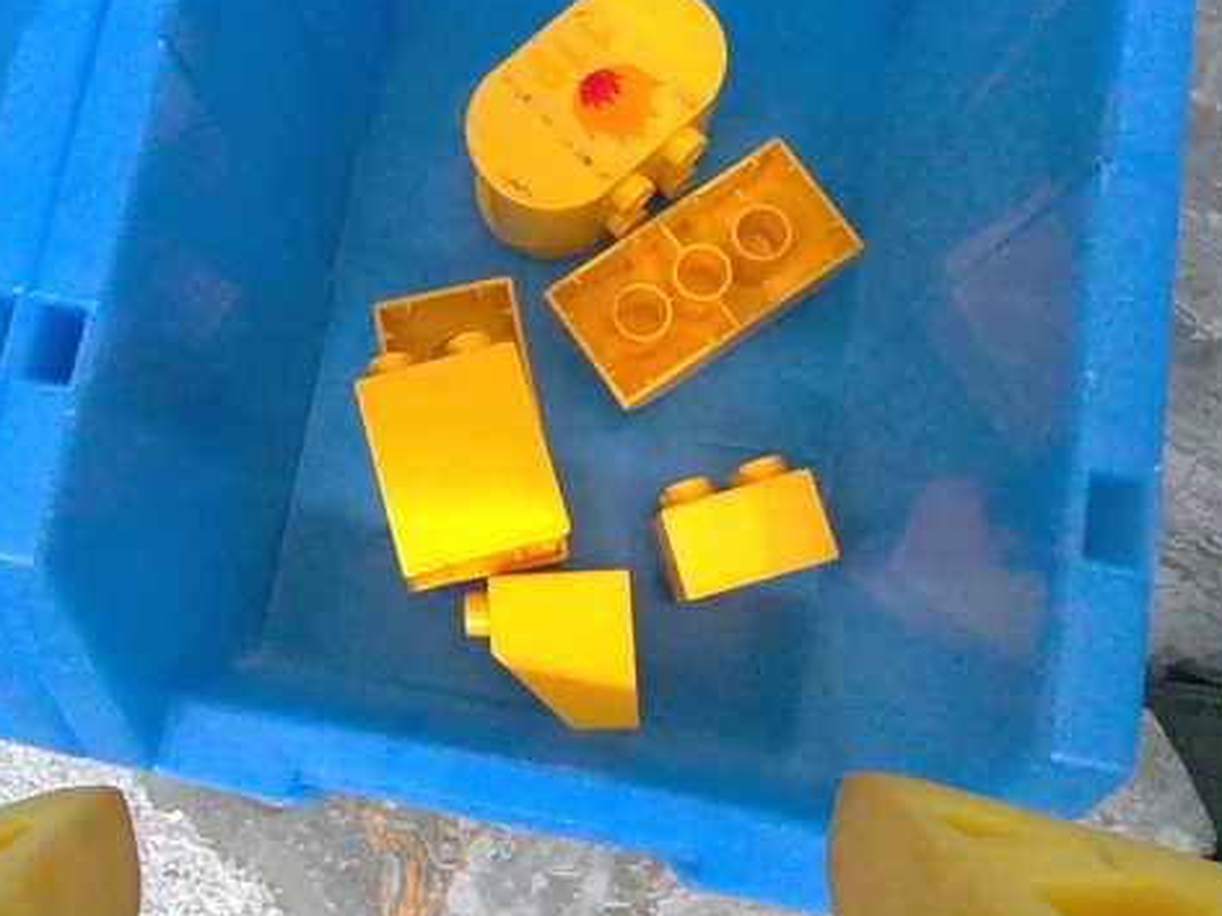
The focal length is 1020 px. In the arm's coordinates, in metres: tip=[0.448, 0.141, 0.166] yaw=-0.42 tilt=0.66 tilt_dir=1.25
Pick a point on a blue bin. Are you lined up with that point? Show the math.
Blue bin: pixel (138, 76)
Going straight down, the gripper lands at: (522, 751)
Offset right in the picture ≈ -0.050 m
Offset up in the picture ≈ 0.099 m
Picture right, in the arm's axes = (cos(yaw), sin(yaw)) = (cos(-0.42), sin(-0.42)) = (0.913, -0.408)
Picture up, in the arm's axes = (-sin(yaw), cos(yaw)) = (0.408, 0.913)
Move = offset right × picture right + offset up × picture up = -0.050 × (0.913, -0.408) + 0.099 × (0.408, 0.913) = (-0.005, 0.111) m
New position = tip + move = (0.448, 0.141) + (-0.005, 0.111) = (0.443, 0.252) m
Distance to move = √((-0.005)² + 0.111²) = 0.111 m
Lined up (within 0.02 m)? 0.111 ≥ 0.02, so no
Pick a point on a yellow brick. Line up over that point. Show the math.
Yellow brick: pixel (743, 535)
Going straight down, the gripper lands at: (522, 751)
Offset right in the picture ≈ 0.045 m
Offset up in the picture ≈ 0.040 m
Picture right, in the arm's axes = (cos(yaw), sin(yaw)) = (cos(-0.42), sin(-0.42)) = (0.913, -0.408)
Picture up, in the arm's axes = (-sin(yaw), cos(yaw)) = (0.408, 0.913)
Move = offset right × picture right + offset up × picture up = 0.045 × (0.913, -0.408) + 0.040 × (0.408, 0.913) = (0.057, 0.018) m
New position = tip + move = (0.448, 0.141) + (0.057, 0.018) = (0.505, 0.159) m
Distance to move = √(0.057² + 0.018²) = 0.060 m
Lined up already (within 0.02 m)? 0.060 ≥ 0.02, so no
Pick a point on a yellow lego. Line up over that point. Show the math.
Yellow lego: pixel (587, 123)
Going straight down, the gripper lands at: (522, 751)
Offset right in the picture ≈ 0.018 m
Offset up in the picture ≈ 0.129 m
Picture right, in the arm's axes = (cos(yaw), sin(yaw)) = (cos(-0.42), sin(-0.42)) = (0.913, -0.408)
Picture up, in the arm's axes = (-sin(yaw), cos(yaw)) = (0.408, 0.913)
Move = offset right × picture right + offset up × picture up = 0.018 × (0.913, -0.408) + 0.129 × (0.408, 0.913) = (0.069, 0.110) m
New position = tip + move = (0.448, 0.141) + (0.069, 0.110) = (0.517, 0.251) m
Distance to move = √(0.069² + 0.110²) = 0.130 m
Lined up already (within 0.02 m)? 0.130 ≥ 0.02, so no
